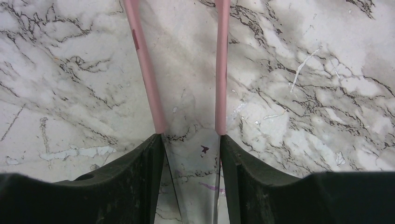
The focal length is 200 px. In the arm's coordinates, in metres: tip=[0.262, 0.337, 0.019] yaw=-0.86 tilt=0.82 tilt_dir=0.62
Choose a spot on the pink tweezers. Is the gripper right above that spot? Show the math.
Pink tweezers: pixel (144, 65)
Where the gripper would land: (191, 137)
Error right in the image ≈ -0.034 m
Error up in the image ≈ 0.054 m
Image right, in the arm's axes = (cos(yaw), sin(yaw)) = (cos(-0.86), sin(-0.86)) = (0.652, -0.758)
Image up, in the arm's axes = (-sin(yaw), cos(yaw)) = (0.758, 0.652)
Move = error right × image right + error up × image up = -0.034 × (0.652, -0.758) + 0.054 × (0.758, 0.652) = (0.019, 0.061) m
Target = tip + move = (0.262, 0.337) + (0.019, 0.061) = (0.281, 0.398) m
Distance to move = √(0.019² + 0.061²) = 0.064 m
Lined up (within 0.02 m)? 0.064 ≥ 0.02, so no
